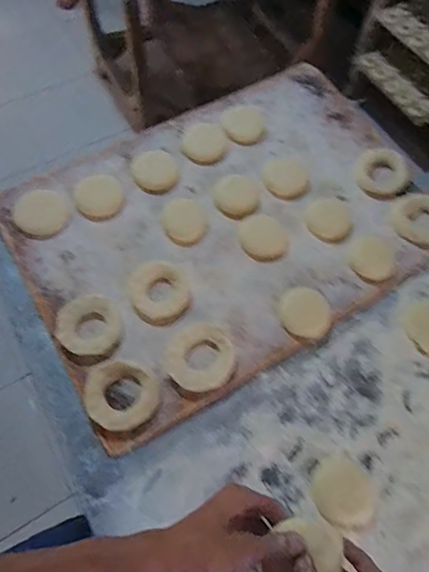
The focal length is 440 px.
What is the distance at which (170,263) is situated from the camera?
62.3cm

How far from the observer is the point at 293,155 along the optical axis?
696mm

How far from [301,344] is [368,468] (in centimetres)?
16.3

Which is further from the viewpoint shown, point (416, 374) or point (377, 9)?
point (377, 9)

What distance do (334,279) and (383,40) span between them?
1.644 meters

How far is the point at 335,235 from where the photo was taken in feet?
2.141

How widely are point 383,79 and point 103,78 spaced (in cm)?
133.2

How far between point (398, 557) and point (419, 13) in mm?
1887

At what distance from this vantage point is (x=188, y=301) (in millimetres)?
600

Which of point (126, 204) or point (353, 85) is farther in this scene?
point (353, 85)

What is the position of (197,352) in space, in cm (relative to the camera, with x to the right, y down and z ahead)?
(-2.1, 8.5, 57.3)

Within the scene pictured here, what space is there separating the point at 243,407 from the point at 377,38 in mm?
1844

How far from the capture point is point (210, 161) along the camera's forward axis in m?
0.702

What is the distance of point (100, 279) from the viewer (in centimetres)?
61.1

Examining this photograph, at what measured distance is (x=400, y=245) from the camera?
0.644 meters

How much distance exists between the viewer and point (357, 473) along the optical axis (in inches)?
20.41

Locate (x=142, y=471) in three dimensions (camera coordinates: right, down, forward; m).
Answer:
(-0.081, 0.212, 0.519)

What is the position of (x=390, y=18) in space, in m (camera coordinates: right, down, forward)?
(0.701, -1.062, 1.704)

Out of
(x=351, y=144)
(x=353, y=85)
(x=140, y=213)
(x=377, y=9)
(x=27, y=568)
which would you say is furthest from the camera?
(x=353, y=85)

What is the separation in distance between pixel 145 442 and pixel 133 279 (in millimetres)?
209

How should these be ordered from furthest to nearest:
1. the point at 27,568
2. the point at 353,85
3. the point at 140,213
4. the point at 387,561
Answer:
the point at 353,85 → the point at 140,213 → the point at 387,561 → the point at 27,568

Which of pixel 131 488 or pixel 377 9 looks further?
pixel 377 9

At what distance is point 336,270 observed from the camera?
63.0 centimetres
